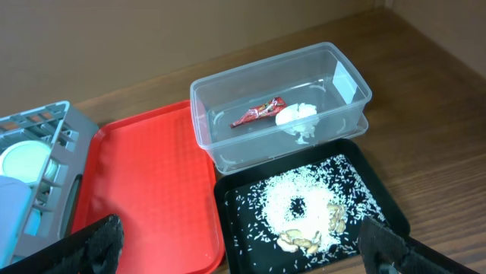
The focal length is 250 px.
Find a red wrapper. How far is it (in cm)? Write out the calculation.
Position in the image: (266, 110)
Edges: (230, 126), (284, 102)
Size in the image = sqrt((284 - 230)**2 + (126 - 102)**2) = 59 px
Real size ~ 13.3 cm
Depth = focal length * real size / size in the image = 250 * 13.3 / 59 = 56.4 cm
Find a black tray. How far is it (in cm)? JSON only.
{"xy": [270, 257], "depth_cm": 39.3}
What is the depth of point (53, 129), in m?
0.63
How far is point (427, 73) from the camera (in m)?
0.55
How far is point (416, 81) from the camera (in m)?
0.54
